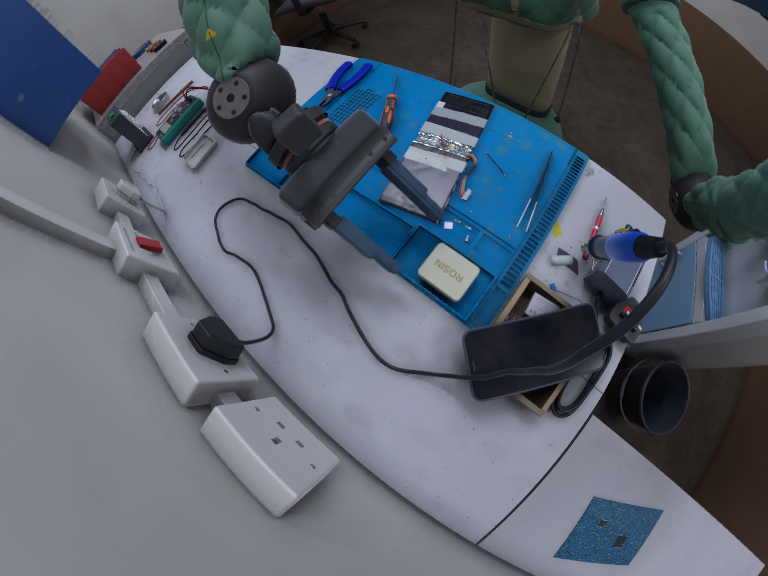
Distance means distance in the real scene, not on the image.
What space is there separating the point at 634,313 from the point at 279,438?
23.0 cm

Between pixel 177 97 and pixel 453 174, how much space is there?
2.753 ft

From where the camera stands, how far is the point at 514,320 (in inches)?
10.20

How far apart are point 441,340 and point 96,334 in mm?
326

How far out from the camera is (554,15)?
38.3 centimetres

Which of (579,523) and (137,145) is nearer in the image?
(579,523)

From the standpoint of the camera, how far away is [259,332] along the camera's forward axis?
1.153 ft

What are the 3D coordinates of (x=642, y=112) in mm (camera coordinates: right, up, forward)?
(1558, 1058, 1062)

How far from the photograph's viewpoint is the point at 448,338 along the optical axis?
1.007ft

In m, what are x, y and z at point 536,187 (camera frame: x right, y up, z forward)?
(0.186, 0.122, 0.313)

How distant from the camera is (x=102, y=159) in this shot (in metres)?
0.441

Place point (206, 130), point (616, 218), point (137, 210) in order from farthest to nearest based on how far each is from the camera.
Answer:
1. point (206, 130)
2. point (137, 210)
3. point (616, 218)

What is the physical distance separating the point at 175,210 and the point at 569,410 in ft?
2.226

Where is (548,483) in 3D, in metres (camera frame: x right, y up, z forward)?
(0.185, -0.220, 0.245)

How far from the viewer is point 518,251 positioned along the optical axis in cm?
30.9

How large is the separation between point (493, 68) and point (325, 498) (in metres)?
1.293

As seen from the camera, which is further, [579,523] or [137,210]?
[137,210]

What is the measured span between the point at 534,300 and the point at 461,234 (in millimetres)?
112

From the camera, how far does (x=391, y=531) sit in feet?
0.677

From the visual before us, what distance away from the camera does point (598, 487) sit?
22.7cm

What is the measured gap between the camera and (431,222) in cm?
33.7

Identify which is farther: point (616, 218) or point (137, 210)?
point (137, 210)

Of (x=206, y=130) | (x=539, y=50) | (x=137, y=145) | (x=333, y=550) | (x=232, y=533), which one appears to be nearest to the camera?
(x=232, y=533)
